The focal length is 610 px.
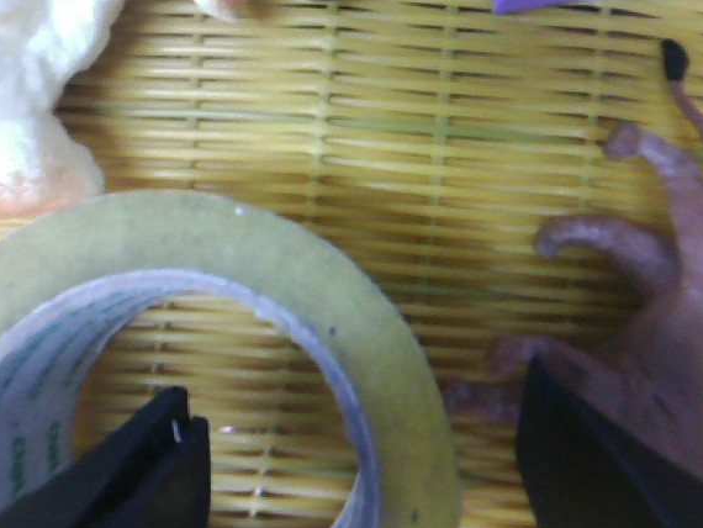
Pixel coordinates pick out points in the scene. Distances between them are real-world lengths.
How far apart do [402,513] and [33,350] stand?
79mm

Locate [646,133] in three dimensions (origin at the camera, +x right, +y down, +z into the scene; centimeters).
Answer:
(6.9, -3.1, 14.4)

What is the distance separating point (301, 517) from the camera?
16.1cm

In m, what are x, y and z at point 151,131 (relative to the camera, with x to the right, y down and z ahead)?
(-0.054, -0.036, 0.163)

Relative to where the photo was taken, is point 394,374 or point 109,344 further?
point 109,344

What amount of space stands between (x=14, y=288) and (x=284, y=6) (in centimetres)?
9.9

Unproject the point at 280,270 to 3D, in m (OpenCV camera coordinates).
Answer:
(-0.013, 0.001, 0.114)

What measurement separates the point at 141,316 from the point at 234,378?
0.099 feet

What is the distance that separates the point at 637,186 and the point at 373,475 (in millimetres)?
104

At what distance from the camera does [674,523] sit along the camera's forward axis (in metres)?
0.068

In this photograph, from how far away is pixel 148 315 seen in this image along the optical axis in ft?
0.537

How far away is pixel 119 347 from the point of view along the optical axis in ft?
0.535

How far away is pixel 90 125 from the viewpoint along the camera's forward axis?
162 mm

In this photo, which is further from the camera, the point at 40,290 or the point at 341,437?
the point at 341,437

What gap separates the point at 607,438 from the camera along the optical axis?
0.288ft

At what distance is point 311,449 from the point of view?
0.532ft

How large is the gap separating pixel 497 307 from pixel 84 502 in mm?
113

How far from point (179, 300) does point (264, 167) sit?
0.042 meters

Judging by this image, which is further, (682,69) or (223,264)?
(682,69)

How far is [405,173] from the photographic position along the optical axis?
164 millimetres

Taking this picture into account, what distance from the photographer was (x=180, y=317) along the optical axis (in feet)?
0.536
